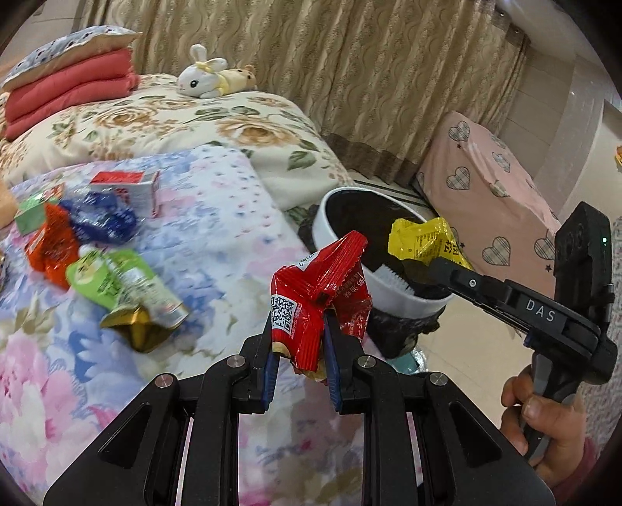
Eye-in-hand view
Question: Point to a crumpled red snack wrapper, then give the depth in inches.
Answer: column 314, row 288, 4.2 in

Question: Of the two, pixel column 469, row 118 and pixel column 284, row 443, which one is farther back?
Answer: Farther: pixel column 469, row 118

